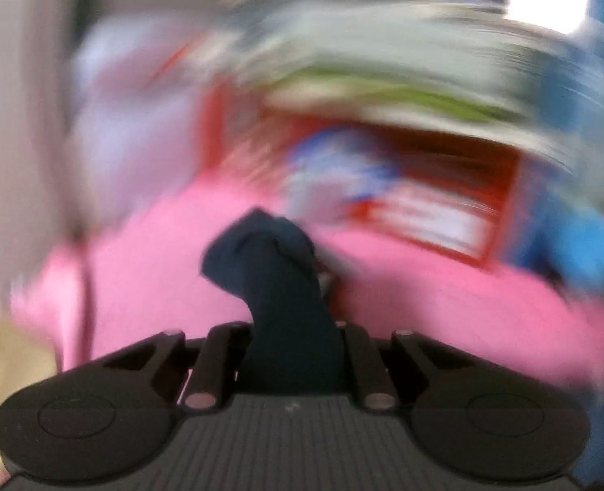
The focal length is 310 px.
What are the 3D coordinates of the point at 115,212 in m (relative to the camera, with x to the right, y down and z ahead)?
(-0.204, -0.035, 0.287)

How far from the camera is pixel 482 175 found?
0.773 ft

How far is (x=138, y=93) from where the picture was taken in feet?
0.854

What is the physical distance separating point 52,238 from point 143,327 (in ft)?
0.512

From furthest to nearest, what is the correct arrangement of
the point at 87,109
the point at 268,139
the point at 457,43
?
the point at 268,139
the point at 87,109
the point at 457,43

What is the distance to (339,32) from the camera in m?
0.206

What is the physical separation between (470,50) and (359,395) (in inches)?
8.83

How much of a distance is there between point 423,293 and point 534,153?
144 millimetres

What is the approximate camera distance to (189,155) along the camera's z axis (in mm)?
354

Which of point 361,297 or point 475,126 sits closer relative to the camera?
point 475,126

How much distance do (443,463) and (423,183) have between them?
26.5 centimetres

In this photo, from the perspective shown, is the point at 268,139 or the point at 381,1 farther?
the point at 268,139

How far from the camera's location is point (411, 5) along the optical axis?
17.6 cm

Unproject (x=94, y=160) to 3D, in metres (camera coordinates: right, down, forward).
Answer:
(-0.210, -0.085, 0.247)

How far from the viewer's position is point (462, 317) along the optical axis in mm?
219

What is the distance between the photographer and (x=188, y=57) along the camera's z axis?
29.1 cm

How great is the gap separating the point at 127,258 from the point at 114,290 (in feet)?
0.139

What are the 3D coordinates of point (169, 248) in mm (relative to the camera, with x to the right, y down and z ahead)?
(-120, 3, 259)

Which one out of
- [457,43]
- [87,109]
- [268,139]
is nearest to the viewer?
[457,43]

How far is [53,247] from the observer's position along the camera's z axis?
0.227 m

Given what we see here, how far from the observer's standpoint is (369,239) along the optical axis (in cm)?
30.1

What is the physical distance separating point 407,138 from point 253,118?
160 mm

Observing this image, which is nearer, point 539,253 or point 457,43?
point 457,43
